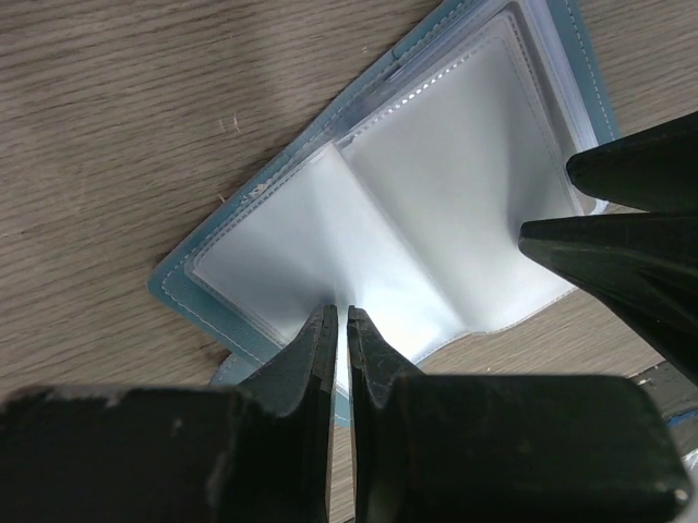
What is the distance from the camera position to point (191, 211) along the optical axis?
12.7cm

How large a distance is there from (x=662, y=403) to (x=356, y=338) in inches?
10.27

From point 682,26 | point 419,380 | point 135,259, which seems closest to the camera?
point 419,380

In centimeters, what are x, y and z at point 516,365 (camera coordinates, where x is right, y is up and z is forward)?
(8.0, -4.9, 20.6)

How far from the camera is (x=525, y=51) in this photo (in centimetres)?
13.3

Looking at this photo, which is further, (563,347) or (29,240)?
(563,347)

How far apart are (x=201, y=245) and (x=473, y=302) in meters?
0.103

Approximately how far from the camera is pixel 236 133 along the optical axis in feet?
0.400

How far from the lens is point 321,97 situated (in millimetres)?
125

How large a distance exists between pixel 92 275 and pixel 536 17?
156mm

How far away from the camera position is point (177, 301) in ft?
0.435

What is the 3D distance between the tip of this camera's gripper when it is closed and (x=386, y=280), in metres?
0.021

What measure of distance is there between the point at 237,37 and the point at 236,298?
0.077 metres

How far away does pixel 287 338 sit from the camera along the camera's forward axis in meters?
0.154

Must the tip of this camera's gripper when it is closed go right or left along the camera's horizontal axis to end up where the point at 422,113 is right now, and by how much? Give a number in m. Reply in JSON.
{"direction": "right", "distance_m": 0.026}

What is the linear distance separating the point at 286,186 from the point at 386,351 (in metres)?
0.060

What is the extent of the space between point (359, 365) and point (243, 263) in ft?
0.200

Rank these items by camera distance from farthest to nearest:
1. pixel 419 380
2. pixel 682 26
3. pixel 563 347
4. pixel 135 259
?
1. pixel 563 347
2. pixel 682 26
3. pixel 135 259
4. pixel 419 380

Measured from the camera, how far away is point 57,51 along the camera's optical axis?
101mm

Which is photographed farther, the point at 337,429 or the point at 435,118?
the point at 337,429

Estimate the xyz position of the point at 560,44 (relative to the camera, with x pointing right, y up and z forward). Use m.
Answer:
(0.069, 0.073, 0.140)

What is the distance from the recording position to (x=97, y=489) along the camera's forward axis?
29 millimetres

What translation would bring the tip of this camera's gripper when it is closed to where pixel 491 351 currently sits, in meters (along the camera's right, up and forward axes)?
(0.068, -0.022, 0.046)

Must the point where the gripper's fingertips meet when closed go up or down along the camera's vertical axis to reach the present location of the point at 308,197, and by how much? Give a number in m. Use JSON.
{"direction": "up", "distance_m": 0.039}

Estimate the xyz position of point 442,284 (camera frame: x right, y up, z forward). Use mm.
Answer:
(35, -8, 162)

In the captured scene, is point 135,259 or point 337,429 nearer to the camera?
point 135,259

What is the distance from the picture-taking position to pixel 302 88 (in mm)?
123
